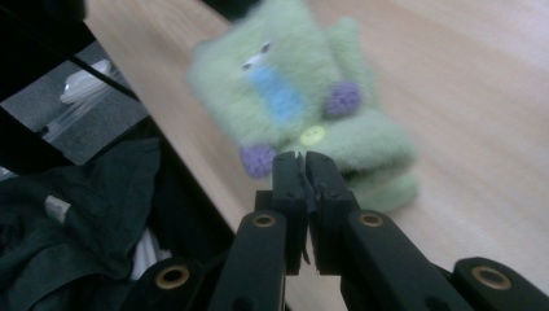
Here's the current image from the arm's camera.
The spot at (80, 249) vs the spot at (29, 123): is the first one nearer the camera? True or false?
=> true
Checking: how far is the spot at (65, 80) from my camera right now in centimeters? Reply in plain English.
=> Somewhere near 133.7 centimetres.
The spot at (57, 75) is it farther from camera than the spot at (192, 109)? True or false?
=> true
